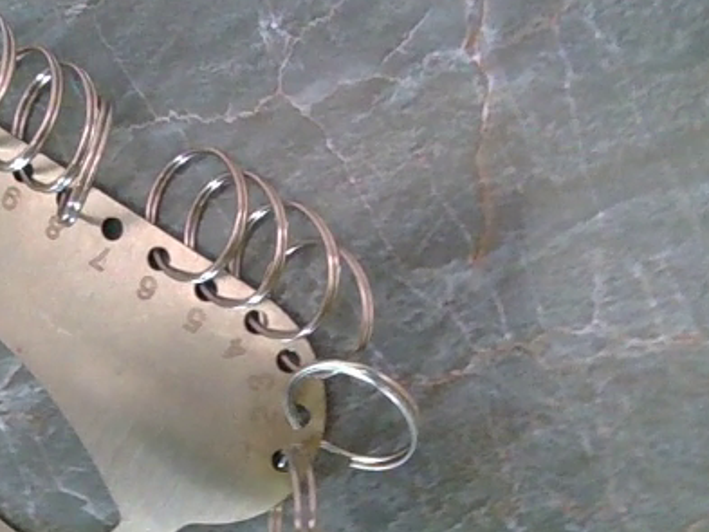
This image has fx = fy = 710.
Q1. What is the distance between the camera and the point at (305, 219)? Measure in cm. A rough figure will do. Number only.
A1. 12

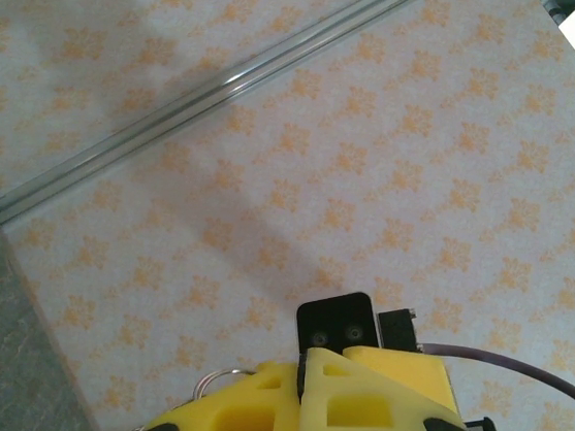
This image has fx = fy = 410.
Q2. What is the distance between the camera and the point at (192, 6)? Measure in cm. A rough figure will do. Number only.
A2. 48

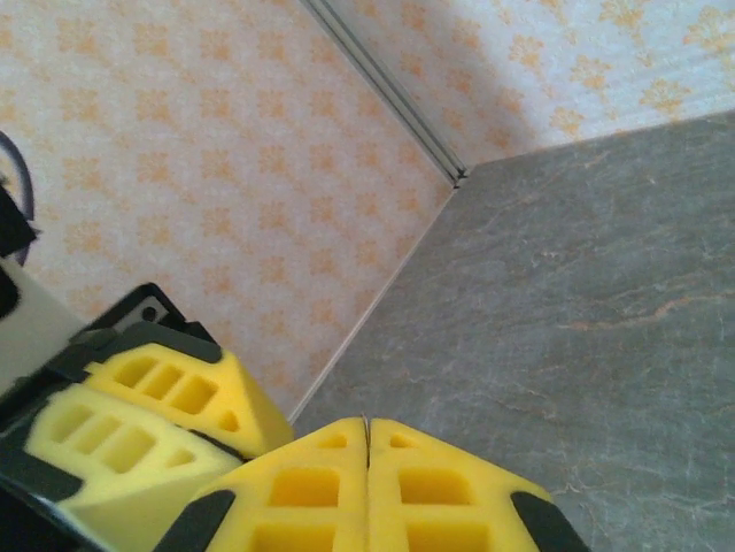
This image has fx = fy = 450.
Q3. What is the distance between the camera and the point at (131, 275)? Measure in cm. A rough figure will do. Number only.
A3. 68

